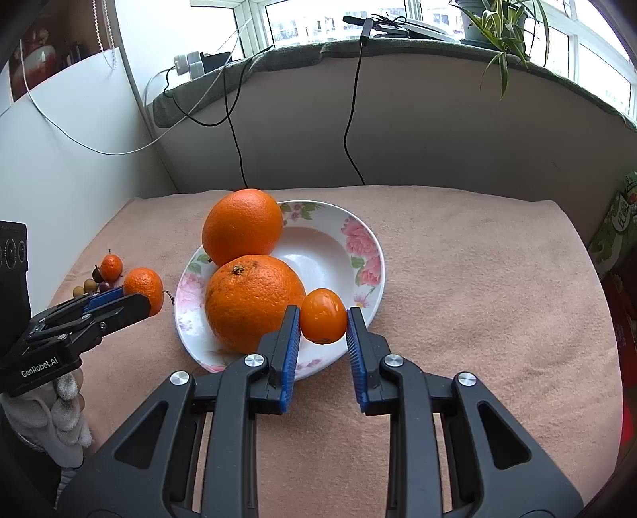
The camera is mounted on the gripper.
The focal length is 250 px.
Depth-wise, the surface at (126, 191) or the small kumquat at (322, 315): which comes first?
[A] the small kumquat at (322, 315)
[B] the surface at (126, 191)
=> A
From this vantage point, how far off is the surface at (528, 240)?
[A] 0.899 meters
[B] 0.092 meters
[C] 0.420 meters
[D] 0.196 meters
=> D
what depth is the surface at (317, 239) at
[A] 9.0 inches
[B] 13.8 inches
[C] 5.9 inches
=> A
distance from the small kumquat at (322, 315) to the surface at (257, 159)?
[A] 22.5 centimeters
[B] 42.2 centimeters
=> B
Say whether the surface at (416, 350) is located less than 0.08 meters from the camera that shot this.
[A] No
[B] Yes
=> A
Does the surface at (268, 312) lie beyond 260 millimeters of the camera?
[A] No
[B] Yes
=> A
